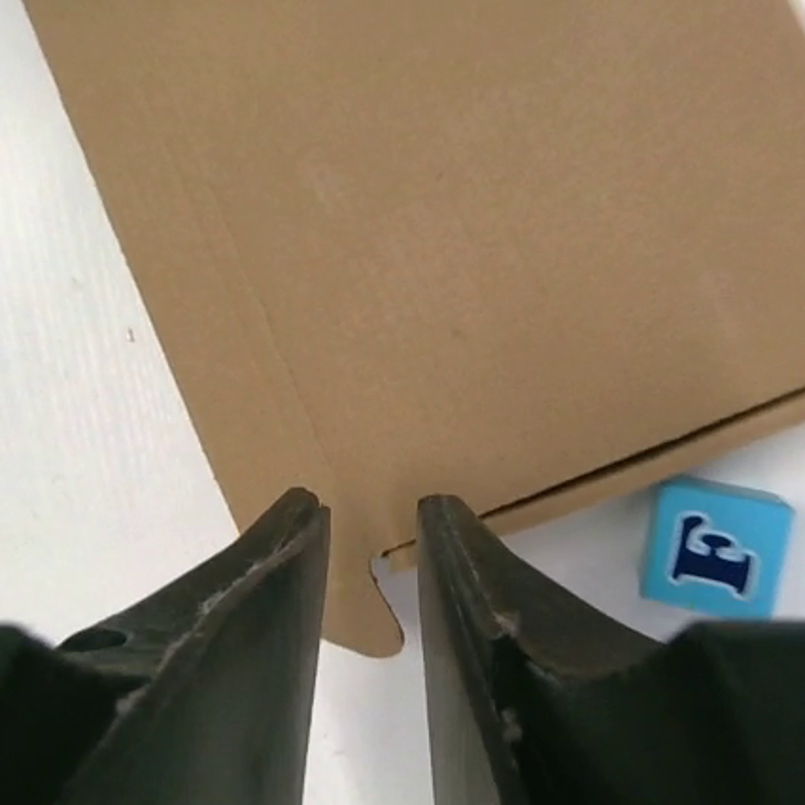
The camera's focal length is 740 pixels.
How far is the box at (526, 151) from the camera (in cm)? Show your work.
Actual size ~ 15.9 cm
Edge pixels: (157, 332), (804, 17)
Size in the image = sqrt((804 - 157)**2 + (332 - 17)**2) = 720 px
Depth = focal length * actual size / size in the image = 740 * 15.9 / 720 = 16.3 cm
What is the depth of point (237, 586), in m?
0.091
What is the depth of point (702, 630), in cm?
3.4
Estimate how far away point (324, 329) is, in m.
0.178
